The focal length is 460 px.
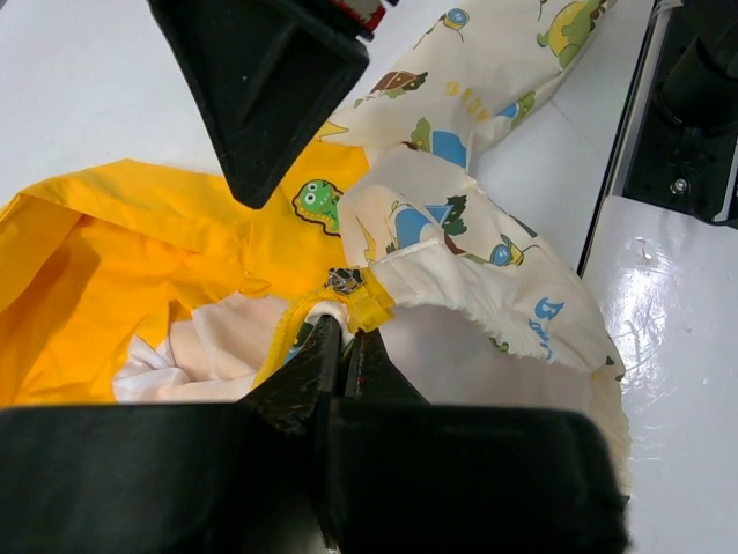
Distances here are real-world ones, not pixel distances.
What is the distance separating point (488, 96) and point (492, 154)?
0.05 meters

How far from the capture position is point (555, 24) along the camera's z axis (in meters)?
0.38

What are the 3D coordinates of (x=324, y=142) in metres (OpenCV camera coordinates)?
(-0.038, -0.116, 0.394)

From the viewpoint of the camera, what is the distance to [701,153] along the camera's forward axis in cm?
36.3

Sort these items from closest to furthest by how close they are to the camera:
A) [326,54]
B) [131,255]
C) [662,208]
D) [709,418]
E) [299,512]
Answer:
[299,512], [326,54], [709,418], [662,208], [131,255]

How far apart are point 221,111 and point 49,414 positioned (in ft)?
0.48

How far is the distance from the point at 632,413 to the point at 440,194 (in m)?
0.21

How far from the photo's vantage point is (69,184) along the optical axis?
34.6cm

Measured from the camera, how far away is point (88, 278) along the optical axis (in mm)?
409

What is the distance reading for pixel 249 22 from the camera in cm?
14.1

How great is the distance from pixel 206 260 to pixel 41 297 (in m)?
0.17

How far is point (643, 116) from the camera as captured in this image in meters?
0.38

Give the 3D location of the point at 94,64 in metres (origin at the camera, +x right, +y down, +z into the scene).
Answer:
(-0.303, -0.235, 0.497)

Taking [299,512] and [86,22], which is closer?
[299,512]

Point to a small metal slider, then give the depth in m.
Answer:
[342, 280], 0.145 m

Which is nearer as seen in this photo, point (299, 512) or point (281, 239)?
point (299, 512)

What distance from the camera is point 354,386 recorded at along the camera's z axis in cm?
9.1

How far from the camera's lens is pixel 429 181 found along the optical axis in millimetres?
333
